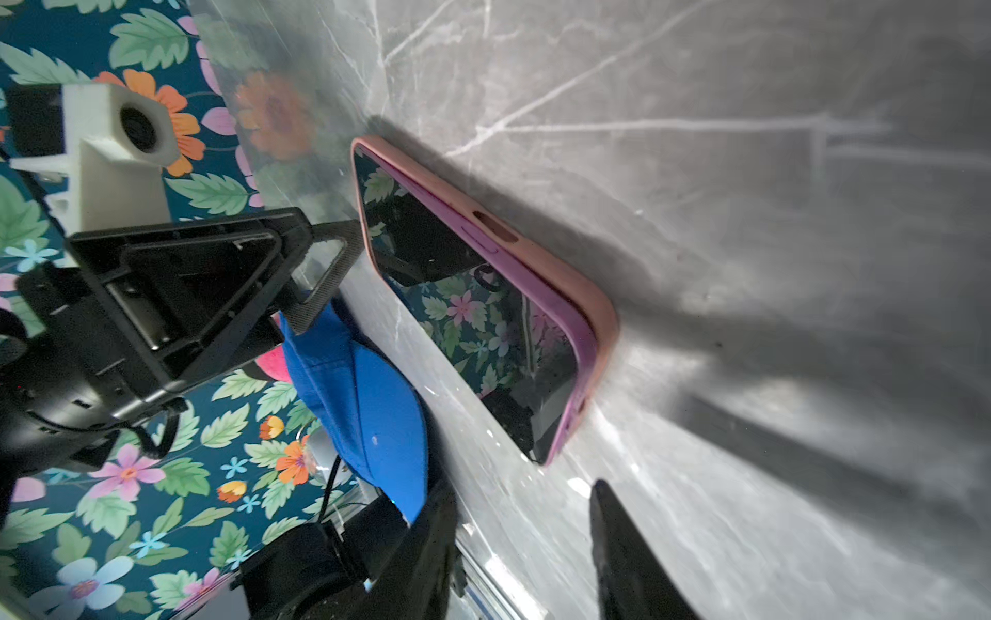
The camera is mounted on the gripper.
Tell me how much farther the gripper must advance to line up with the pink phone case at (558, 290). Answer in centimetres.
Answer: ~3.0 centimetres
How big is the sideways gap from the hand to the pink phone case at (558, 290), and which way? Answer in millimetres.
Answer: Right: 13 millimetres
